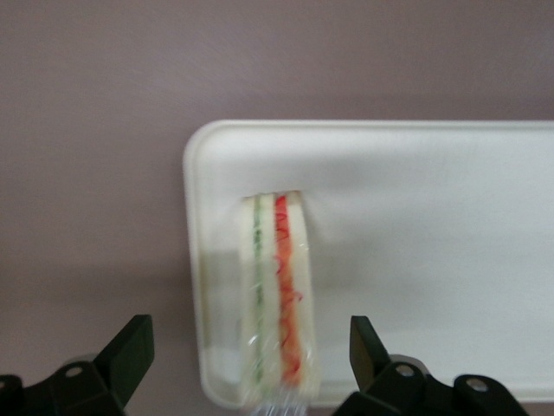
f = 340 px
Measured at the fingertips, my distance to the sandwich at (279, 295) is 3 inches.
